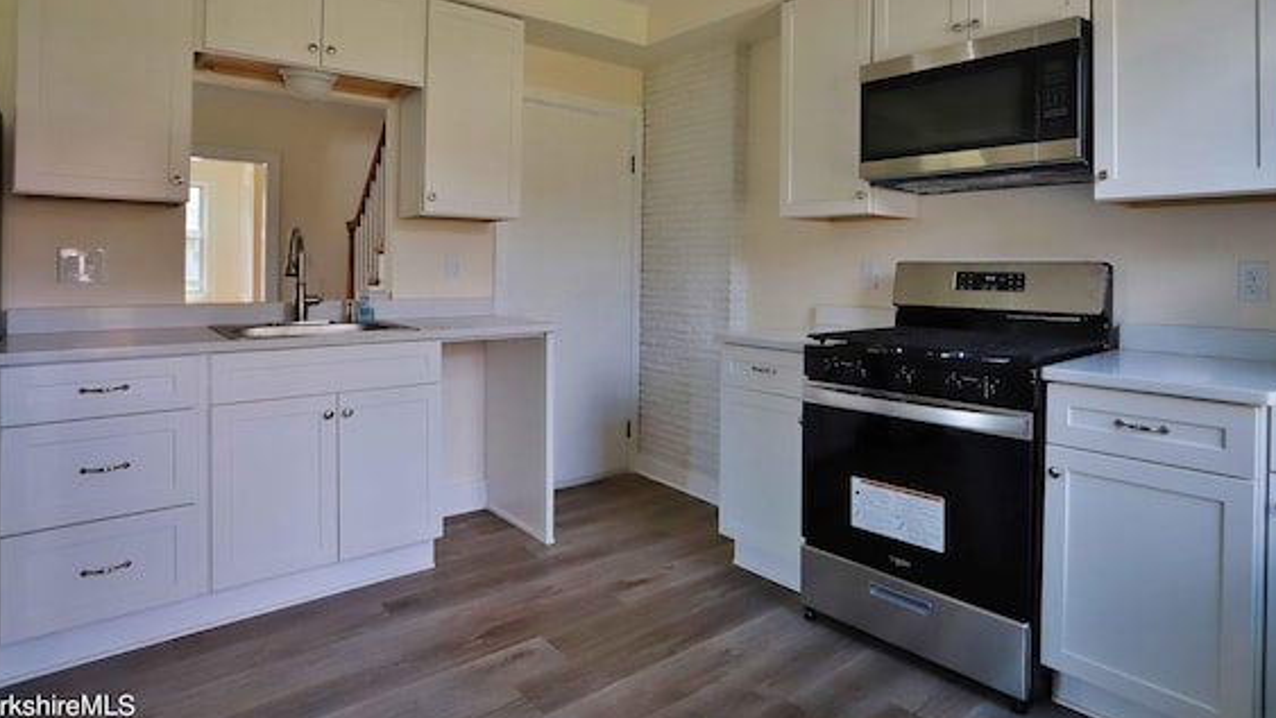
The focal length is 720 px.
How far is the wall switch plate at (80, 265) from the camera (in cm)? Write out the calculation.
Opposite edges: (56, 265), (104, 265)
True size ≈ 16.3 cm
Apparent size = 104 − 56 = 48 px
Distance from the camera = focal length × true size / apparent size = 720 × 16.3 / 48 = 244.5 cm
